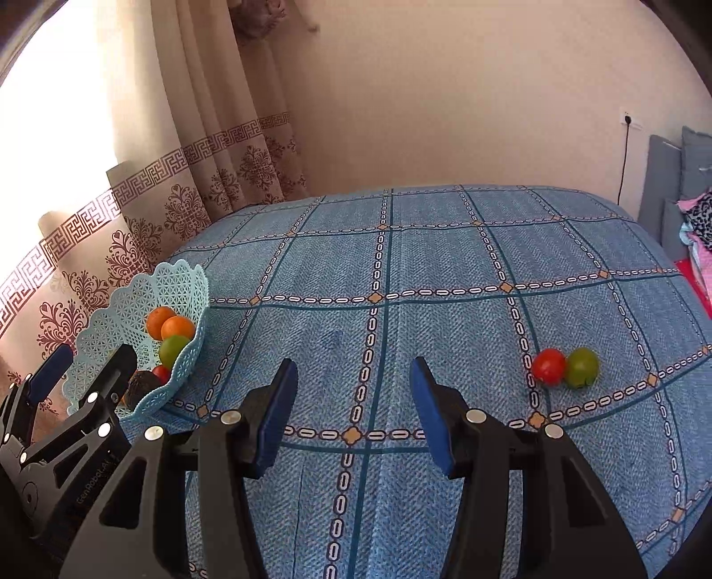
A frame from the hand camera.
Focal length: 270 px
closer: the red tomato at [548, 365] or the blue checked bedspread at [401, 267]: The red tomato.
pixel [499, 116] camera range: 755 millimetres.
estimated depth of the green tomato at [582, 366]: 131 millimetres.
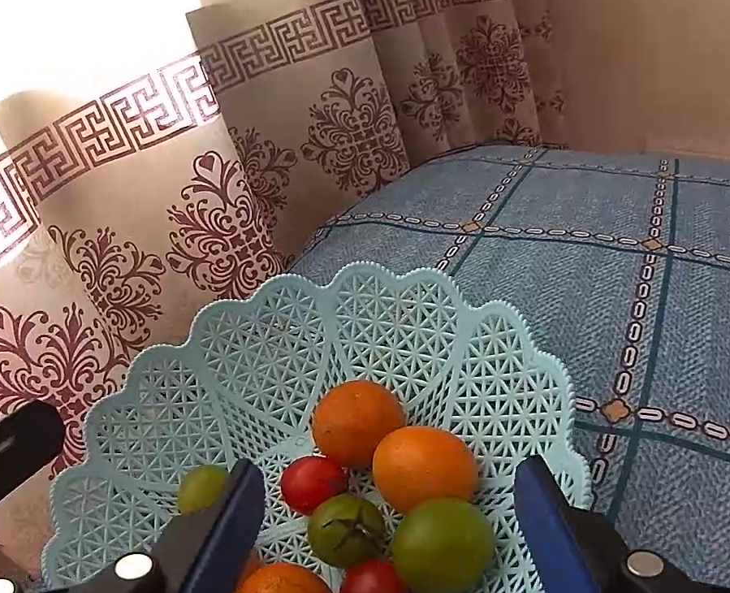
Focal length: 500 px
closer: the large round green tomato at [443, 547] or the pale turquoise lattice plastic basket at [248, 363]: The large round green tomato.
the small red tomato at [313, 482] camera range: 187 millimetres.
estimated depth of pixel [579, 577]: 68 millimetres.
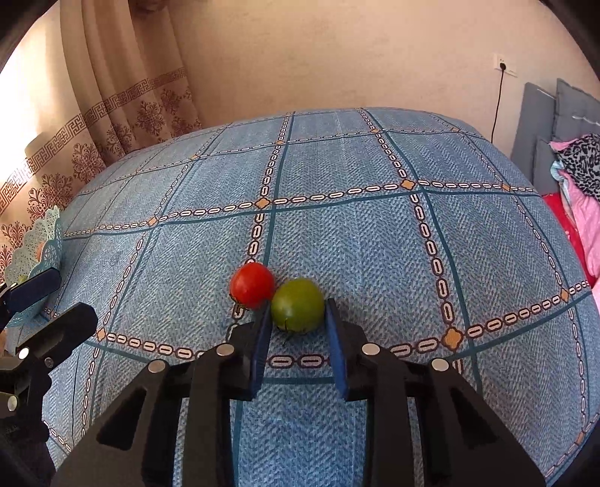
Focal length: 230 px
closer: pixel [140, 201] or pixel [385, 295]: Pixel [385, 295].
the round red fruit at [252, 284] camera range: 123 millimetres.
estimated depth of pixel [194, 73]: 736 millimetres.
